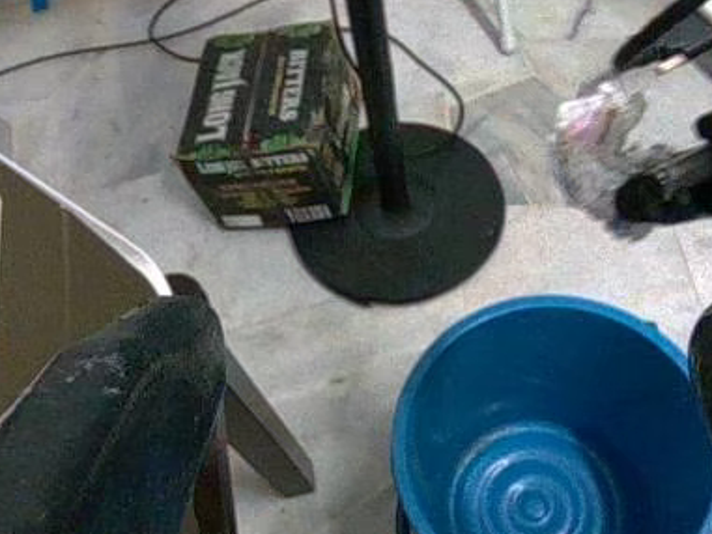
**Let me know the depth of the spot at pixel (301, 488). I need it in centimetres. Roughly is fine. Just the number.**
84

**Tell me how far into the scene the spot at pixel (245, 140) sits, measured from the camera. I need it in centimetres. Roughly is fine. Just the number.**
92

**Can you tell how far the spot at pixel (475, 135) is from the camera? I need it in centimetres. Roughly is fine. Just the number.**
106

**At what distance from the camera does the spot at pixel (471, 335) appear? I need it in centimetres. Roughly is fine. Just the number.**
68

